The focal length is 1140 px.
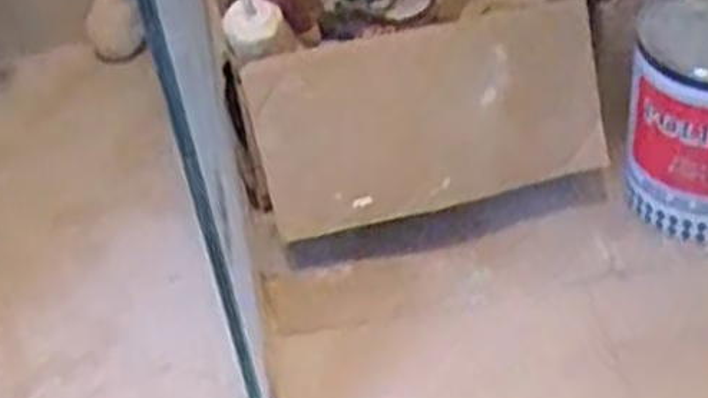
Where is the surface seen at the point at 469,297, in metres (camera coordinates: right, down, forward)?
(0.110, 0.093, 1.083)

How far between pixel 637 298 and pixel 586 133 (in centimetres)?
16.7

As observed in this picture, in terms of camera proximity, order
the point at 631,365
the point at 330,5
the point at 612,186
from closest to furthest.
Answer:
the point at 631,365, the point at 612,186, the point at 330,5

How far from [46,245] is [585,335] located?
1.916 feet

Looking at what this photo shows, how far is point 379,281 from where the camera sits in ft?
3.647

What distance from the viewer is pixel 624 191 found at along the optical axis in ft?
3.709

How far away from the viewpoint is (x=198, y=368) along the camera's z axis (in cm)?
106.5

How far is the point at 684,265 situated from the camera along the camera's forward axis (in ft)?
3.598

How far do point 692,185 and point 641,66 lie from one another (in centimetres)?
12.6

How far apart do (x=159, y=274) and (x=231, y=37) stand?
10.42 inches

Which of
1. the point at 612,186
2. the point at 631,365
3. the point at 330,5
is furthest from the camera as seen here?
the point at 330,5

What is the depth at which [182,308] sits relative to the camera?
113.4cm

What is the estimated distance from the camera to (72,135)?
136.0 centimetres

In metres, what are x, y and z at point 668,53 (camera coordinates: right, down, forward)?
(0.288, -0.133, 1.028)

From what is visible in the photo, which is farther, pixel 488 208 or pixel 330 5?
pixel 330 5

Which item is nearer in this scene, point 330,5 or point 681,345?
point 681,345

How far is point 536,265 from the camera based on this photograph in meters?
1.110

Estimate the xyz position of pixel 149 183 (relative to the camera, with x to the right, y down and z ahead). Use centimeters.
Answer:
(-22.7, -1.7, 127.5)

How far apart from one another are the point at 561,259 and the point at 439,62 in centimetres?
22.9

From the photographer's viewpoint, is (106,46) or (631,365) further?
(106,46)

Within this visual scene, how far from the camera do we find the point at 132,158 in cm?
132.5

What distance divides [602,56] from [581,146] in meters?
0.091

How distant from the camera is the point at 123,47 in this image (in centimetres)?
132.4
